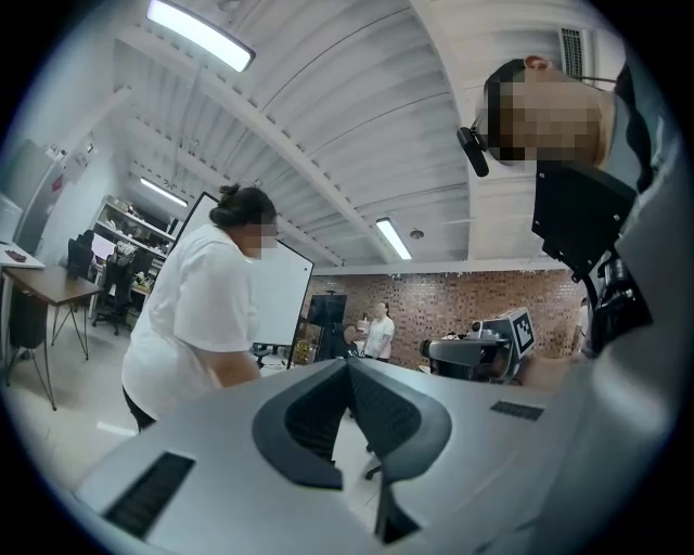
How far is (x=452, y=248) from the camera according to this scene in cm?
349.0

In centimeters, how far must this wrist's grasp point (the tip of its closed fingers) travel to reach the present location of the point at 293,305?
172.7

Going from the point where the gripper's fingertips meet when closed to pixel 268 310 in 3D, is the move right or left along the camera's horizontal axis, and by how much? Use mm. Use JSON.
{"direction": "left", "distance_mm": 763}

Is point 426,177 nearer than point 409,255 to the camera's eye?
Yes

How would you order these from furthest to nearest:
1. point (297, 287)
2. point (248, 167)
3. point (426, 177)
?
point (248, 167) → point (426, 177) → point (297, 287)

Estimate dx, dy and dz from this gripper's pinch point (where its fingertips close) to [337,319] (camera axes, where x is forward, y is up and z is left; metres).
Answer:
(3.449, -0.983, 0.252)

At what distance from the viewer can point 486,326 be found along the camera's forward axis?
9.15 inches

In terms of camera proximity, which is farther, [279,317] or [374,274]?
[374,274]

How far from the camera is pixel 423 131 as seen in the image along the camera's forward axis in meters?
1.42

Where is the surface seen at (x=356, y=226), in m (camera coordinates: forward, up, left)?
(3.143, 0.927, -0.148)

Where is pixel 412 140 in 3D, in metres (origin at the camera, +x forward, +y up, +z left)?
(1.561, 1.587, -0.762)

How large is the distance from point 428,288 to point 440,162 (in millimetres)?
2682

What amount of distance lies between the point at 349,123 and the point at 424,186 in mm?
1388

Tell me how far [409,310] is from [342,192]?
2.92 metres

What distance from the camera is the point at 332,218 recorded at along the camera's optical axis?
3.45m

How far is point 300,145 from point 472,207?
259.7 centimetres

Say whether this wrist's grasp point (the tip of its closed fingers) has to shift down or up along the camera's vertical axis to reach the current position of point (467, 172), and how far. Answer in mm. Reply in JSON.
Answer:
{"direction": "up", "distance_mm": 1283}

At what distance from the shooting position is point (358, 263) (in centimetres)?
506.9

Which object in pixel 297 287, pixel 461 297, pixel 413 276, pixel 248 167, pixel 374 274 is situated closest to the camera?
pixel 297 287

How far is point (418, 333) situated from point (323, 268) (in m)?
3.77

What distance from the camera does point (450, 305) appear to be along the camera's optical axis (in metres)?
3.17

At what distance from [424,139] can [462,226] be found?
1.89m

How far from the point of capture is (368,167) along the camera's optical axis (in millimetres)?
2080

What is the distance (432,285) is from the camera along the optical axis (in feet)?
11.66

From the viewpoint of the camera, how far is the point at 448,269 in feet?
11.40

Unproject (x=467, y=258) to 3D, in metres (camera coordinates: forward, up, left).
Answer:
(3.265, 0.331, -2.736)

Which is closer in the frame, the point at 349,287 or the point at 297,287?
the point at 297,287
